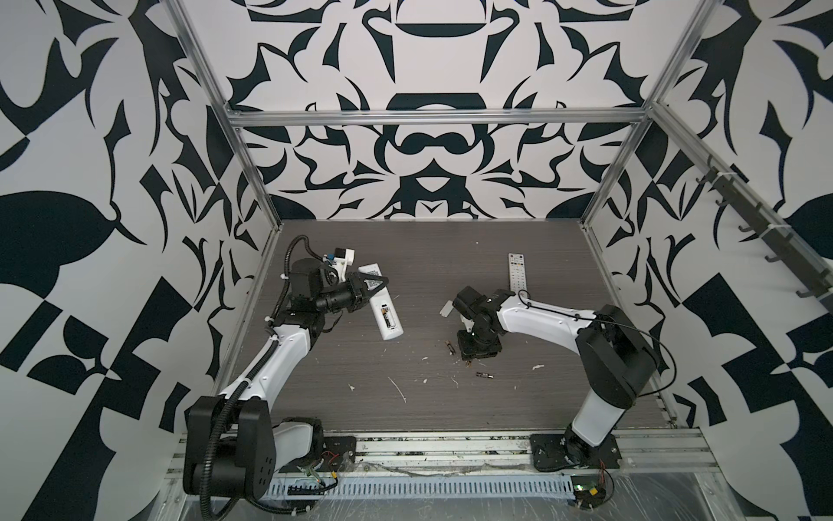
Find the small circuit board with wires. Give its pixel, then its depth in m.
(589, 491), 0.710 m
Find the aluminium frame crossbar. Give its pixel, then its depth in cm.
(234, 117), 93.9 cm
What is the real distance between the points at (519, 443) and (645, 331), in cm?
52.2
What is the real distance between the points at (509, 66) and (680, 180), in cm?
52.8
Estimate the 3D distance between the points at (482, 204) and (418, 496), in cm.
90.8
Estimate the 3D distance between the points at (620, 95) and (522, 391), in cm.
85.9
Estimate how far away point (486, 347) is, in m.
0.779
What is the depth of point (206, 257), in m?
0.881
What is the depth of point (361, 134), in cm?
101.3
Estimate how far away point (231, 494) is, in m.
0.405
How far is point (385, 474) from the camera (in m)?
0.724
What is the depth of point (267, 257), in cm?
118.8
